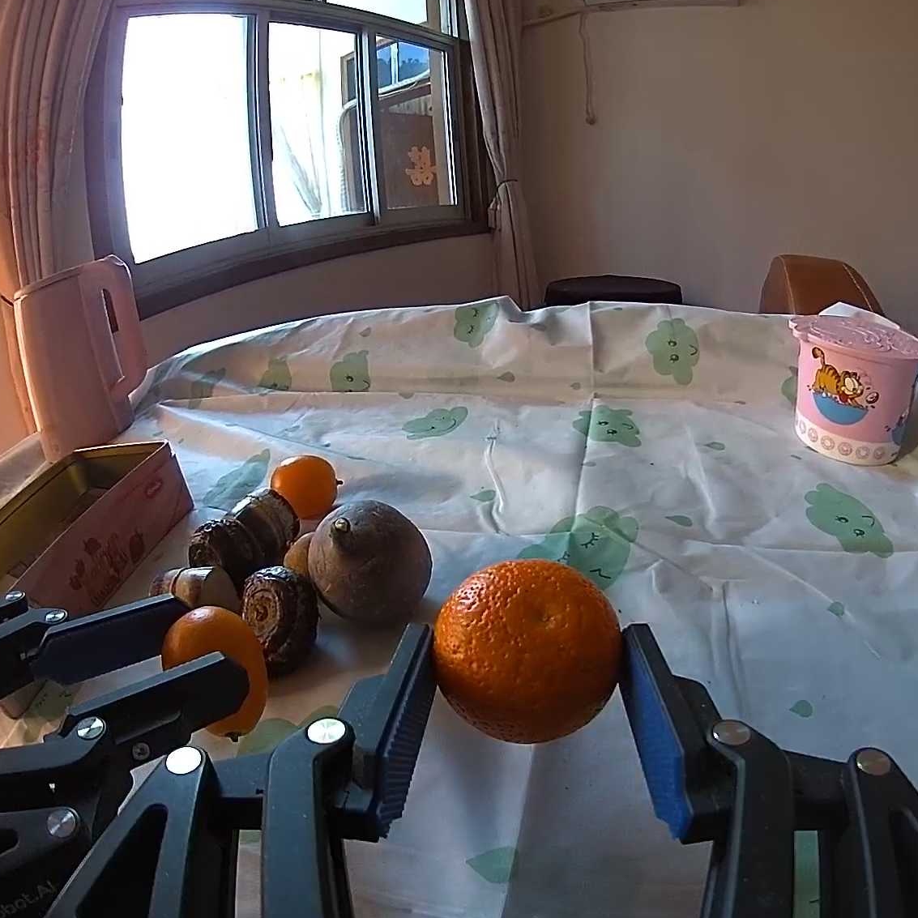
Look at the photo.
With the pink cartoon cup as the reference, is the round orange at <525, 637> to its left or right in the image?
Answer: left
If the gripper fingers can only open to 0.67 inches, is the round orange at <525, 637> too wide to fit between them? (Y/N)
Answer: Y
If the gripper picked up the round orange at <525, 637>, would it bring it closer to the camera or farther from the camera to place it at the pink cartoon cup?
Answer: farther
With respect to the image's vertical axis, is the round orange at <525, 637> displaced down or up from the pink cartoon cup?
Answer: down
